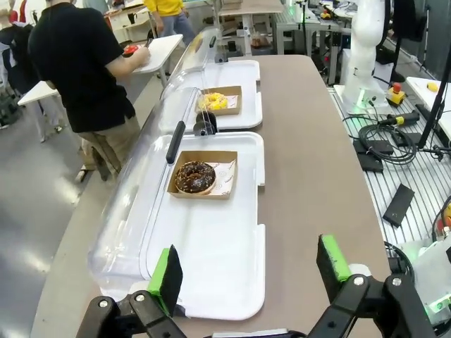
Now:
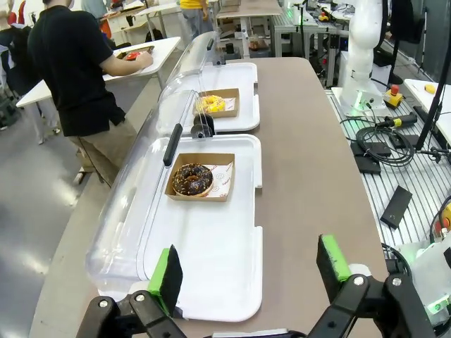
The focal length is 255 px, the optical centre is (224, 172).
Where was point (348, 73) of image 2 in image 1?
[350, 71]
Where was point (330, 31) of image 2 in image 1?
[332, 28]
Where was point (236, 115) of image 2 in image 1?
[238, 113]
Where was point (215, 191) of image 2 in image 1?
[218, 188]
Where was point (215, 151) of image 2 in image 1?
[217, 148]
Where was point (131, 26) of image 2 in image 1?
[133, 24]
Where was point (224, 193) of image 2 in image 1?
[226, 191]
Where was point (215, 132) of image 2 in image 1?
[217, 130]
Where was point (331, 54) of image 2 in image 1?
[333, 52]
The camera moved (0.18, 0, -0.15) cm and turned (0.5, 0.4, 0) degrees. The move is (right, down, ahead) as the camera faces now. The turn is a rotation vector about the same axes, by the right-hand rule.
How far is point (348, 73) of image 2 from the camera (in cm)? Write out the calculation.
Same point in image 1: (350, 71)
Lens distortion: too large to triangulate
Estimated depth ≈ 90.5 cm
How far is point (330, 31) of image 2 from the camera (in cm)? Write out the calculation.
Same point in image 1: (332, 28)
Lens distortion: too large to triangulate
Estimated depth ≈ 207.8 cm
